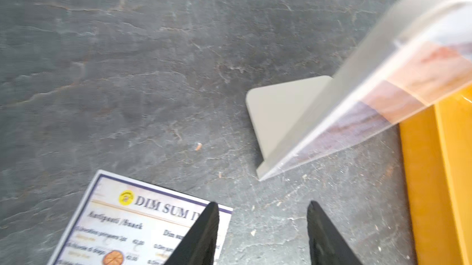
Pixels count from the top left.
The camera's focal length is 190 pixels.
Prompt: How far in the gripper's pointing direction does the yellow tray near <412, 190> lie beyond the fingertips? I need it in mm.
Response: 137 millimetres

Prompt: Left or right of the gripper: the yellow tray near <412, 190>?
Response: right

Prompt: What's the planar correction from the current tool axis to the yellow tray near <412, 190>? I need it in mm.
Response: right 229 millimetres, then down 147 millimetres

